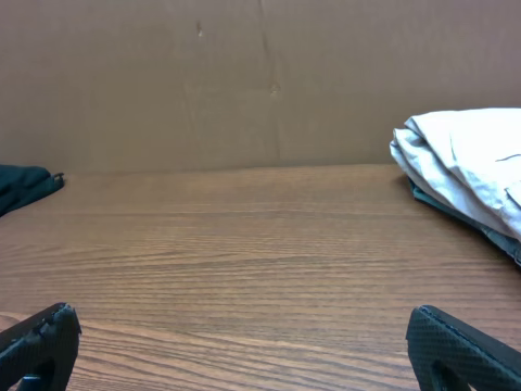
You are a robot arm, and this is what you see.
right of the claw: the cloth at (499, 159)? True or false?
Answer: true
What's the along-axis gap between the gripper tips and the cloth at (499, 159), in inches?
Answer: 10
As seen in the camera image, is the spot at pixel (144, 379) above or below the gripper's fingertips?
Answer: below
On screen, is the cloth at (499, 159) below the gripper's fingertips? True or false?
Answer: false
